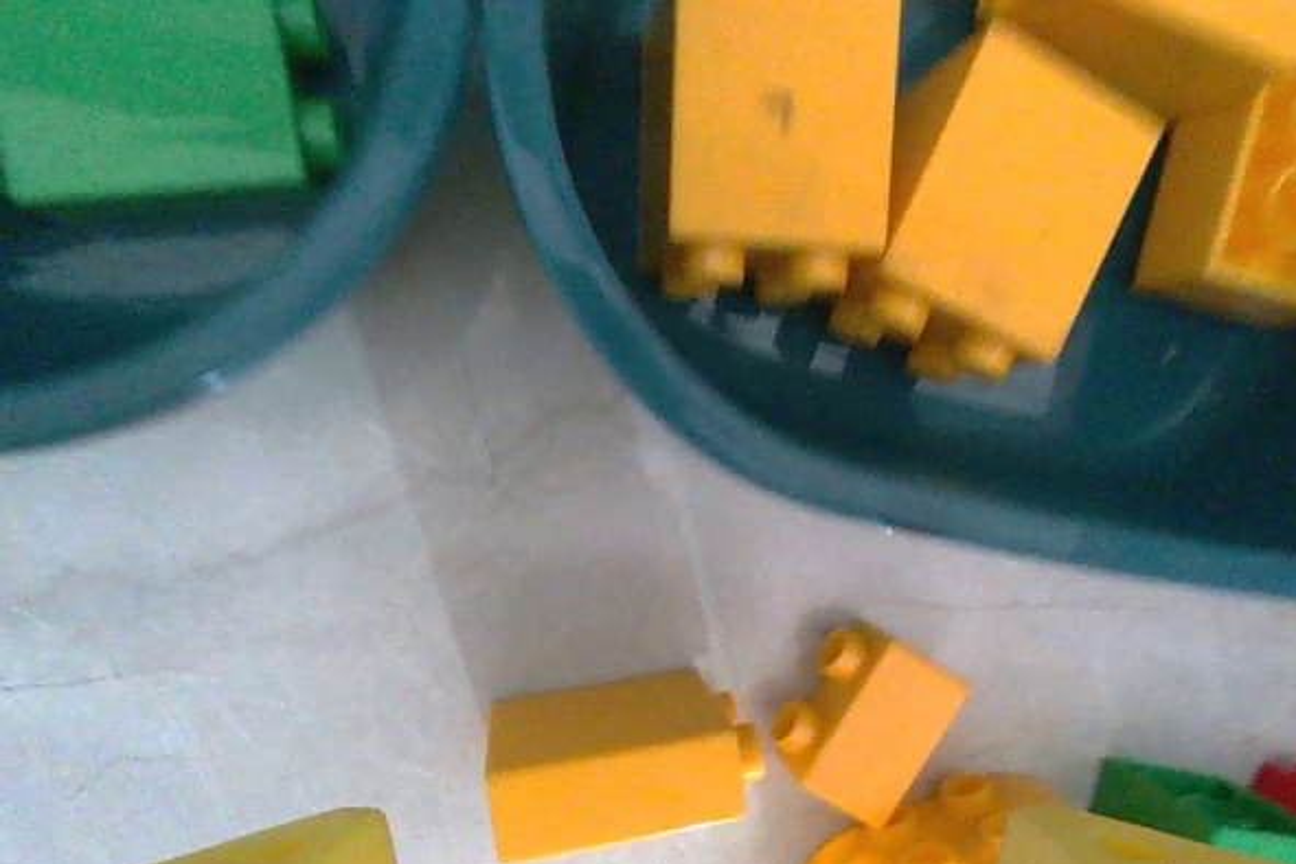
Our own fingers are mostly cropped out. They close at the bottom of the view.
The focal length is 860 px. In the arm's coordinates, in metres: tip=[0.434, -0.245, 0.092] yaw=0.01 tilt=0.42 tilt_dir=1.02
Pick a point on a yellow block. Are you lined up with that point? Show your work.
Yellow block: at (612, 757)
Where the gripper would land: (633, 731)
Error right in the picture ~ -0.004 m
Error up in the picture ~ -0.003 m
Picture right, in the arm's axes = (cos(yaw), sin(yaw)) = (cos(0.01), sin(0.01)) = (1.000, 0.010)
Picture up, in the arm's axes = (-sin(yaw), cos(yaw)) = (-0.010, 1.000)
Move = error right * picture right + error up * picture up = -0.004 * (1.000, 0.010) + (-0.003) * (-0.010, 1.000) = (-0.004, -0.003) m
Target = tip + move = (0.434, -0.245) + (-0.004, -0.003) = (0.430, -0.248) m
Length of the move = sqrt((-0.004)**2 + (-0.003)**2) = 0.005 m
Lined up (within 0.02 m)? 0.005 < 0.02, so yes
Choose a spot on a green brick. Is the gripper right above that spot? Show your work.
Green brick: at (143, 99)
Where the gripper would land: (633, 731)
Error right in the picture ~ -0.065 m
Error up in the picture ~ 0.092 m
Picture right, in the arm's axes = (cos(yaw), sin(yaw)) = (cos(0.01), sin(0.01)) = (1.000, 0.010)
Picture up, in the arm's axes = (-sin(yaw), cos(yaw)) = (-0.010, 1.000)
Move = error right * picture right + error up * picture up = -0.065 * (1.000, 0.010) + 0.092 * (-0.010, 1.000) = (-0.066, 0.091) m
Target = tip + move = (0.434, -0.245) + (-0.066, 0.091) = (0.368, -0.154) m
Length of the move = sqrt((-0.066)**2 + 0.091**2) = 0.112 m
Lined up (within 0.02 m)? 0.112 >= 0.02, so no
